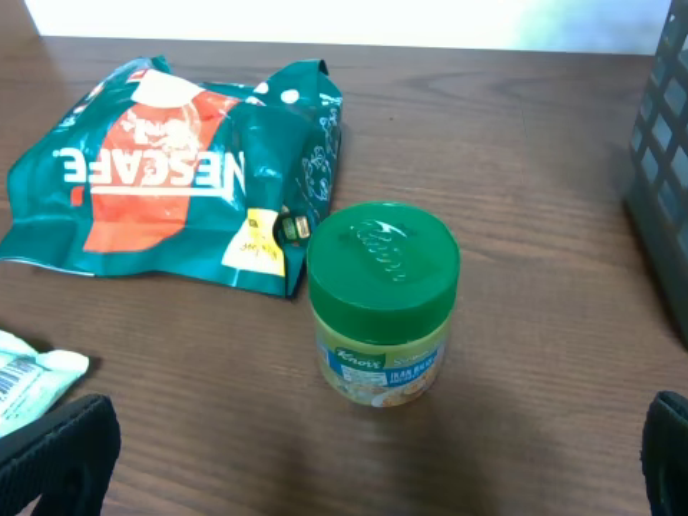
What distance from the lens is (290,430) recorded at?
0.230 metres

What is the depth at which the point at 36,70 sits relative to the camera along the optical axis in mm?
548

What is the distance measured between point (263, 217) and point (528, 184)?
0.215 metres

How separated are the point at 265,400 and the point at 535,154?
0.987 feet

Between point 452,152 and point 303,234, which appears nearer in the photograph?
point 303,234

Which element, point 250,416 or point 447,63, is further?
point 447,63

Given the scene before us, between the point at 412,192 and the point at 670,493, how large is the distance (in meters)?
0.292

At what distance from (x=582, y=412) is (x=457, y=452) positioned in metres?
0.068

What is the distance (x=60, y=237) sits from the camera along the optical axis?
11.61 inches

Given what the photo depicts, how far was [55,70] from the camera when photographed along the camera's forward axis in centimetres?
54.6

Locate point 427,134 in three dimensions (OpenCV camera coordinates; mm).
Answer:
(76, -112, 421)

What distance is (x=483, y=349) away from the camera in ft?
0.855

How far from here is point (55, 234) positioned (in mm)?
295

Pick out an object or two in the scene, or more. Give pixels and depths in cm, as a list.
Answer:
- green-lidded jar (383, 304): 18.1 cm
- green Nescafe bag (172, 171): 29.0 cm

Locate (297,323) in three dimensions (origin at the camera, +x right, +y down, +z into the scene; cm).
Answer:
(-2.8, 3.9, 27.7)

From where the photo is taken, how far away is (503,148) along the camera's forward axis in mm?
401

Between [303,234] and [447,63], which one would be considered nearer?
[303,234]

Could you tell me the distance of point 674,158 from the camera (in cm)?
27.6
